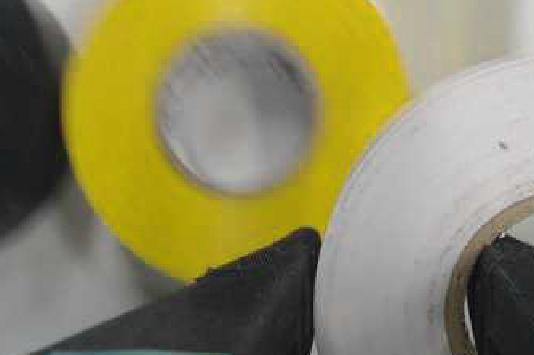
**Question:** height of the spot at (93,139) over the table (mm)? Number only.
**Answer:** 21

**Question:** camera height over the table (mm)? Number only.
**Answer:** 232

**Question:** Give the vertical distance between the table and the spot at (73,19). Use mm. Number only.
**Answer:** 0

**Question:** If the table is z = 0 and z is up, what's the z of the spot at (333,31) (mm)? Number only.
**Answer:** 20

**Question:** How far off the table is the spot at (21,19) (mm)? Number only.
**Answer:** 18

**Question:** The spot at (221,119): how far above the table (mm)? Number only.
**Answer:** 0

